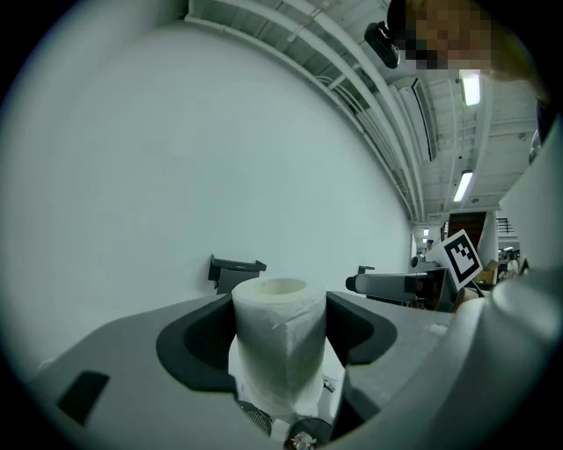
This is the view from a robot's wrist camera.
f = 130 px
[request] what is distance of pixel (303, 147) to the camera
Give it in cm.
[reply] Around 73.2 cm.
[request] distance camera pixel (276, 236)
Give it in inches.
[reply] The depth is 23.5 in.
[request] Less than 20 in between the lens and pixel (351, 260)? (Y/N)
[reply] N
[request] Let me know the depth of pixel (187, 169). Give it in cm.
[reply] Estimated at 40.1 cm.
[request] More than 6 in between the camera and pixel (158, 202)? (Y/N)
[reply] Y
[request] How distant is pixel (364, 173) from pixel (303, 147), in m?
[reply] roughly 0.905 m
